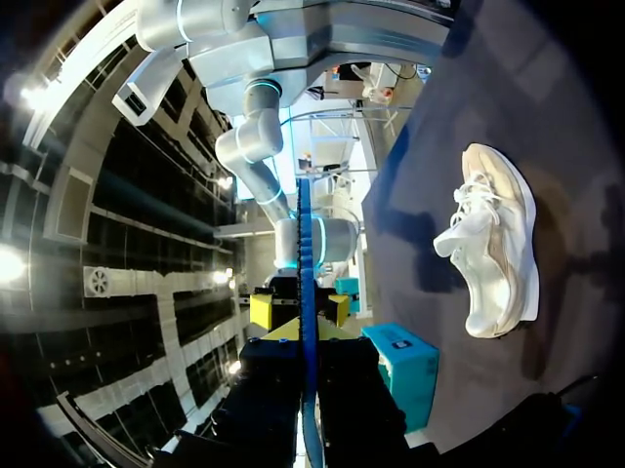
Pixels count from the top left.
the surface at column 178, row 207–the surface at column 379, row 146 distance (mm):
4769
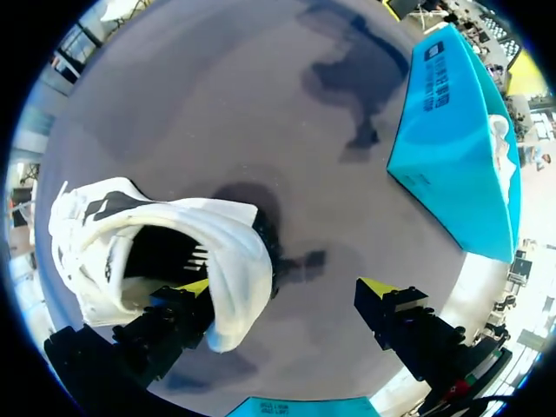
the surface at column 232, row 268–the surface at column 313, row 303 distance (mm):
150
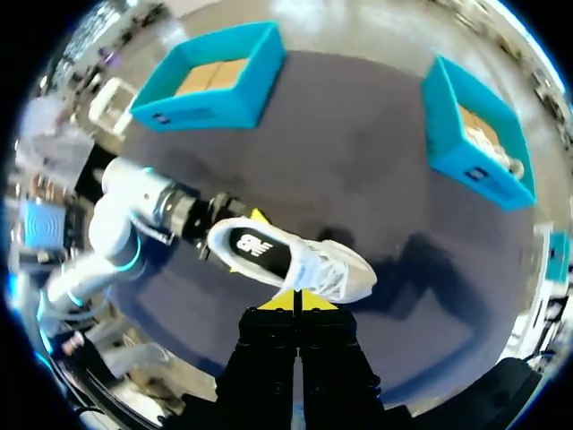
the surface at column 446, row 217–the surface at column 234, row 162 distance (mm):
493
